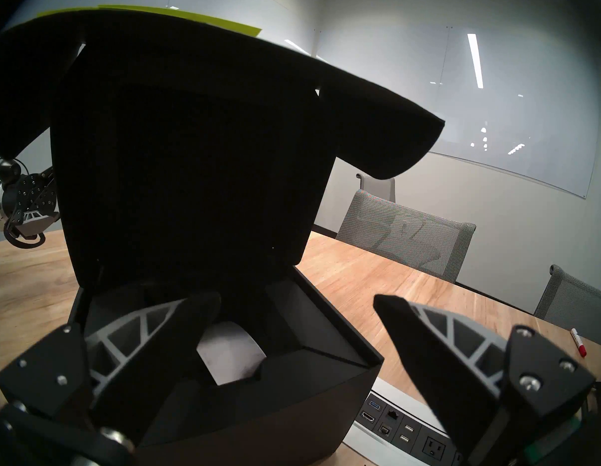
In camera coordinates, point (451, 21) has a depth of 69.4 inches.
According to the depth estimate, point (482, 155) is 74.1 inches from the camera.
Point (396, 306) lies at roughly 3.4 inches from the camera.
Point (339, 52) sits 98.3 inches from the camera.
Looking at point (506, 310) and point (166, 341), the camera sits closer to point (166, 341).
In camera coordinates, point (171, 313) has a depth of 3.1 inches.
